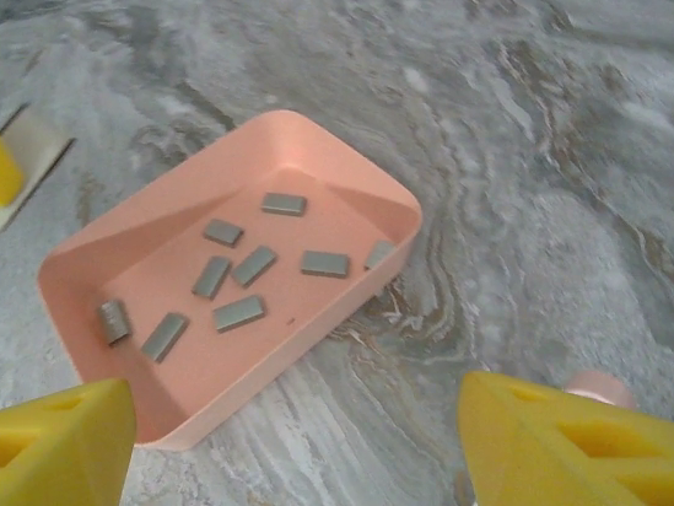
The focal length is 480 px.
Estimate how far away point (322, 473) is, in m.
0.216
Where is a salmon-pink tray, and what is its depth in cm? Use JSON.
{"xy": [143, 256], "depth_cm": 30.1}
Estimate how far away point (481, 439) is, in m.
0.084
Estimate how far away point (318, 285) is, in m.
0.272
